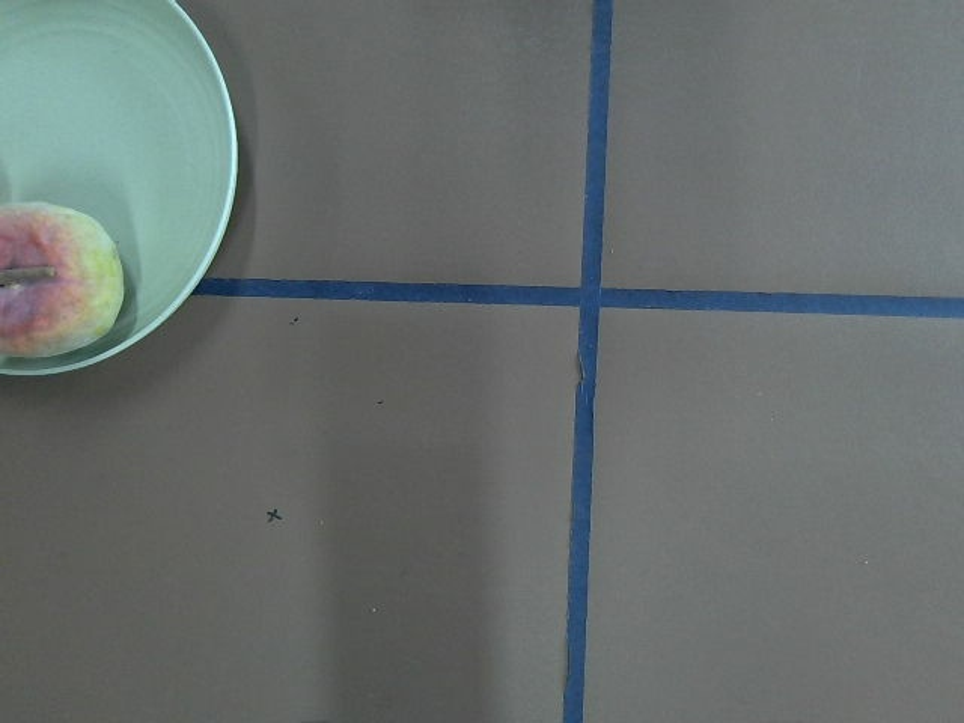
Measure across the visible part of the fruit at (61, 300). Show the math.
Actual size ≈ 7.1 cm
Opposite edges: (61, 207), (61, 353)
Apparent size = 353 - 207 = 146 px
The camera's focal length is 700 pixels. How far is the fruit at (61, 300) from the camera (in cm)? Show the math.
Distance from the camera = focal length × actual size / apparent size = 700 × 7.1 / 146 = 34.0 cm
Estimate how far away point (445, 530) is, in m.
0.372
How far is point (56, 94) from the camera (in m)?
0.390
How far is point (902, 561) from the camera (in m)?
0.352
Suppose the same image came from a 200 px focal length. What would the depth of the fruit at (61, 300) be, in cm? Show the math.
Distance from the camera = focal length × actual size / apparent size = 200 × 7.1 / 146 = 9.7 cm
